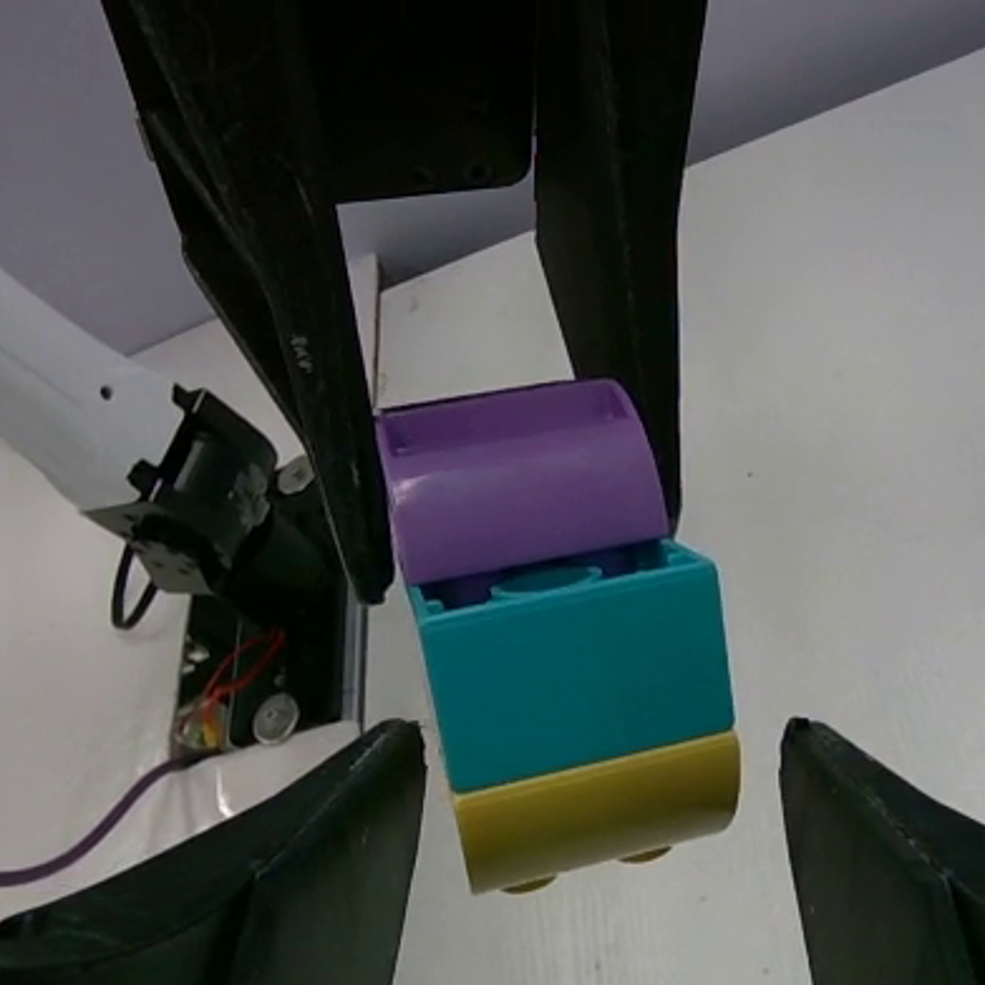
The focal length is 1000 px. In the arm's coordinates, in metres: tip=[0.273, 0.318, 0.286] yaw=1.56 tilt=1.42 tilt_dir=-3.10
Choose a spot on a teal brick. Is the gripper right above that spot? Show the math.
Teal brick: at (583, 666)
Where the gripper would land: (598, 739)
Gap right in the picture: about 0.014 m
Gap up in the picture: about -0.012 m, ignoring height (the point only appears above the landing spot because of the viewpoint)
Picture right, in the arm's axes = (cos(yaw), sin(yaw)) = (cos(1.56), sin(1.56)) = (0.011, 1.000)
Picture up, in the arm's axes = (-sin(yaw), cos(yaw)) = (-1.000, 0.011)
Move = gap right * picture right + gap up * picture up = 0.014 * (0.011, 1.000) + (-0.012) * (-1.000, 0.011) = (0.012, 0.014) m
Target = tip + move = (0.273, 0.318) + (0.012, 0.014) = (0.285, 0.332) m
Length of the move = sqrt(0.012^2 + 0.014^2) = 0.018 m
Lined up (within 0.02 m)? 0.018 < 0.02, so yes
